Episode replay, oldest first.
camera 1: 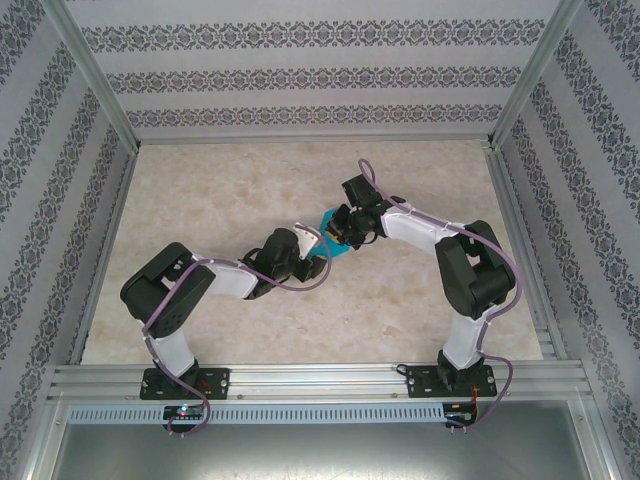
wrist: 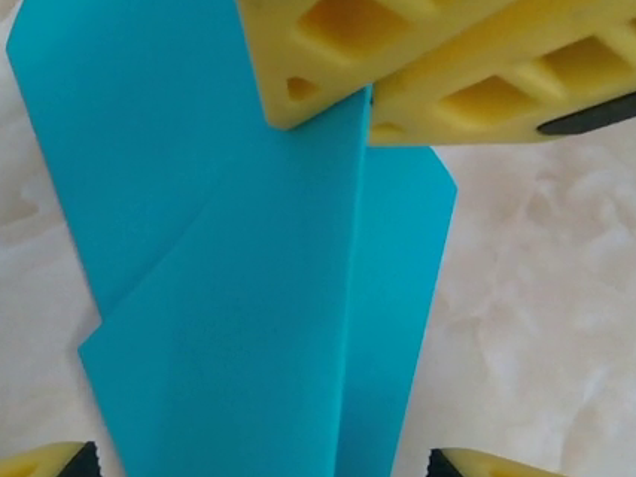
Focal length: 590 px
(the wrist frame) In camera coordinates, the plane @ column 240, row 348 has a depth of 9 cm.
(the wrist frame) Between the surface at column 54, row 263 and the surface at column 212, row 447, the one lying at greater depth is the surface at column 54, row 263.
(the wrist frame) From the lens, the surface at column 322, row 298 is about 8 cm away.
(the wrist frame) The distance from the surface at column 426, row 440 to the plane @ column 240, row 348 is 6 cm.
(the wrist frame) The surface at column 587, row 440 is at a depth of 13 cm.
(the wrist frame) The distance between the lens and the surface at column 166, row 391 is 11 cm.
